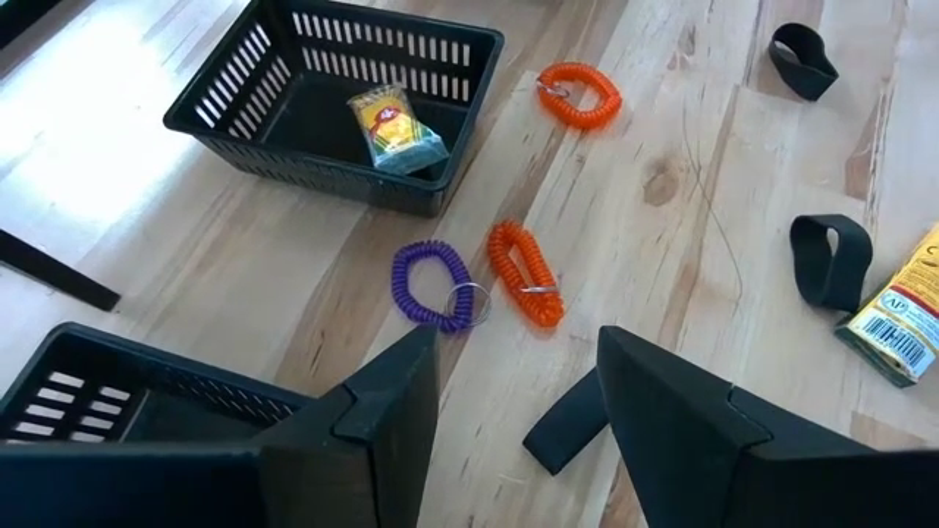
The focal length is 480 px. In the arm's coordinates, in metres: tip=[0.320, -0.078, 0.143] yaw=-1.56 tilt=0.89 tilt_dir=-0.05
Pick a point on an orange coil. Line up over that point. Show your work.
Orange coil: at (539, 302)
Going straight down, the gripper lands at: (475, 451)
Gap right in the image ≈ 0.031 m
Gap up in the image ≈ 0.068 m
Image right, in the arm's axes = (cos(yaw), sin(yaw)) = (cos(-1.56), sin(-1.56)) = (0.011, -1.000)
Image up, in the arm's axes = (-sin(yaw), cos(yaw)) = (1.000, 0.011)
Move = gap right × image right + gap up × image up = 0.031 × (0.011, -1.000) + 0.068 × (1.000, 0.011) = (0.068, -0.030) m
New position = tip + move = (0.320, -0.078) + (0.068, -0.030) = (0.388, -0.108) m
Length of the move = √(0.068² + (-0.030)²) = 0.074 m
Lined up to begin with (within 0.02 m)? 0.074 ≥ 0.02, so no
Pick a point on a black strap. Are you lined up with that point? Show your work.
Black strap: at (807, 71)
Going straight down, the gripper lands at: (475, 451)
Gap right in the image ≈ 0.208 m
Gap up in the image ≈ 0.220 m
Image right, in the arm's axes = (cos(yaw), sin(yaw)) = (cos(-1.56), sin(-1.56)) = (0.011, -1.000)
Image up, in the arm's axes = (-sin(yaw), cos(yaw)) = (1.000, 0.011)
Move = gap right × image right + gap up × image up = 0.208 × (0.011, -1.000) + 0.220 × (1.000, 0.011) = (0.222, -0.206) m
New position = tip + move = (0.320, -0.078) + (0.222, -0.206) = (0.542, -0.284) m
Length of the move = √(0.222² + (-0.206)²) = 0.303 m
Lined up (within 0.02 m)? 0.303 ≥ 0.02, so no
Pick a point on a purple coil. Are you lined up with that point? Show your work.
Purple coil: at (415, 251)
Going straight down, the gripper lands at: (475, 451)
Gap right in the image ≈ -0.033 m
Gap up in the image ≈ 0.101 m
Image right, in the arm's axes = (cos(yaw), sin(yaw)) = (cos(-1.56), sin(-1.56)) = (0.011, -1.000)
Image up, in the arm's axes = (-sin(yaw), cos(yaw)) = (1.000, 0.011)
Move = gap right × image right + gap up × image up = -0.033 × (0.011, -1.000) + 0.101 × (1.000, 0.011) = (0.101, 0.034) m
New position = tip + move = (0.320, -0.078) + (0.101, 0.034) = (0.421, -0.044) m
Length of the move = √(0.101² + 0.034²) = 0.107 m
Lined up (within 0.02 m)? 0.107 ≥ 0.02, so no
